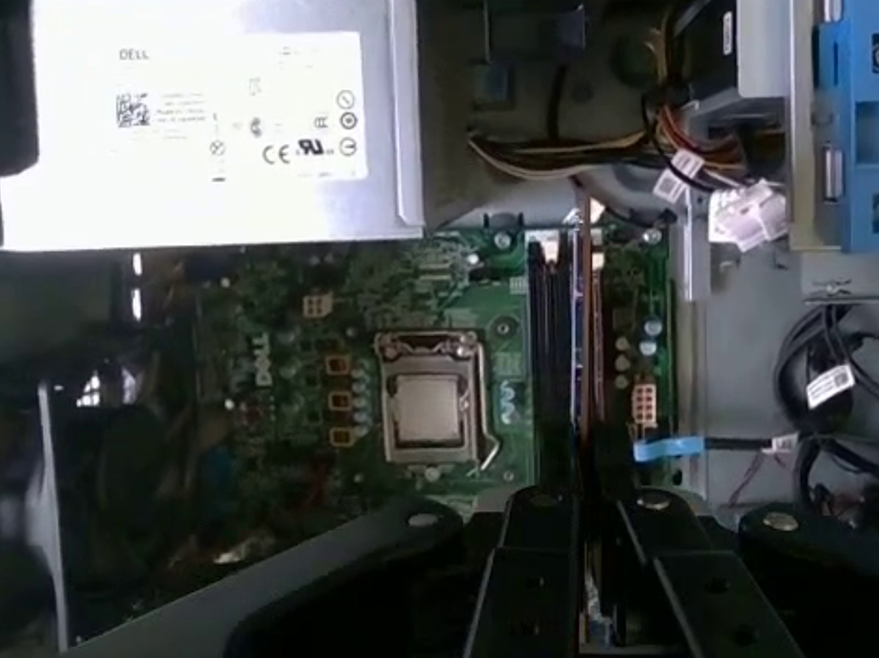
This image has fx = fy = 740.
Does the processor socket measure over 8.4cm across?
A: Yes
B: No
B

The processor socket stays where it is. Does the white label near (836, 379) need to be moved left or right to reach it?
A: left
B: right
A

